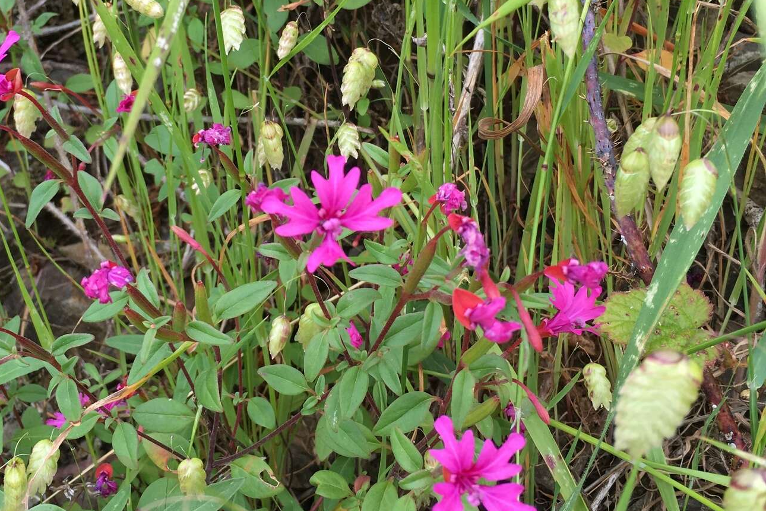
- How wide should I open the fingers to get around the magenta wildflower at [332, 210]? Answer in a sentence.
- The magenta wildflower at [332, 210] measures 23 mm across.
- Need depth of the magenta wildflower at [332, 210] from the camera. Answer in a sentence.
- The magenta wildflower at [332, 210] appears at a camera distance of 230 mm.
